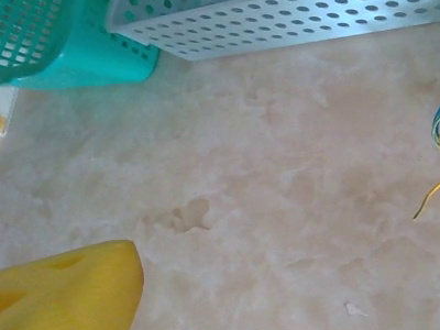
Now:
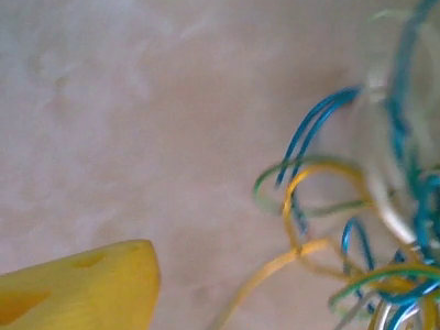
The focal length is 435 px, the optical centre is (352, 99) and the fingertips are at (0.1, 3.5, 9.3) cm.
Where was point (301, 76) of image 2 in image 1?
[415, 84]
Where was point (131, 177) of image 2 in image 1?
[315, 146]
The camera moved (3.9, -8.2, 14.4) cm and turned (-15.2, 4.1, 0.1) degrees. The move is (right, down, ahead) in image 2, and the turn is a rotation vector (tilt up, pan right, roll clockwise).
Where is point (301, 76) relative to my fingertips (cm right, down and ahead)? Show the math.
Same point in image 1: (415, 84)
Lens distortion: small
Corrected for the turn = (415, 84) rotated by (15.2, -4.1, -0.1) degrees = (385, -35)
Parallax in y = -35 - 76 = -111 px
Pixels from centre = -35 - 99 = -134 px
Depth = (focal length · move down - pixels from centre · move ahead) / parallax = (435 · (-8.2) - (-134) · 14.4) / (-111) = (-3567 - (-1929.6)) / (-111) = -1637.4 / (-111) = 14.8 cm
Right of the camera = (x - centre x) · depth / focal length = (301 - 352) · 14.8 / 435 = -1.7 cm
Down from the camera = (y - centre y) · depth / focal length = (76 - 99) · 14.8 / 435 = -0.8 cm
From the fingertips = (right, down, depth) - fingertips = (-1.7, -0.8, 14.8) - (0.1, 3.5, 9.3) = (-1.8, -4.3, 5.5) cm
Between the fingers? no
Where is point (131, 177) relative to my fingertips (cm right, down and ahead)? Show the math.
Same point in image 1: (315, 146)
Lens distortion: small
Corrected for the turn = (315, 146) rotated by (15.2, -4.1, -0.1) degrees = (283, 30)
Parallax in x = 283 - 131 = 152 px
Pixels from centre = 283 - 352 = -69 px
Depth = (focal length · move right - pixels from centre · move ahead) / parallax = (435 · 3.9 - (-69) · 14.4) / 152 = (1696.5 - (-993.6)) / 152 = 2690.1 / 152 = 17.7 cm
Right of the camera = (x - centre x) · depth / focal length = (131 - 352) · 17.7 / 435 = -9.0 cm
Down from the camera = (y - centre y) · depth / focal length = (177 - 99) · 17.7 / 435 = 3.2 cm
From the fingertips = (right, down, depth) - fingertips = (-9.0, 3.2, 17.7) - (0.1, 3.5, 9.3) = (-9.1, -0.3, 8.4) cm
Between the fingers? no
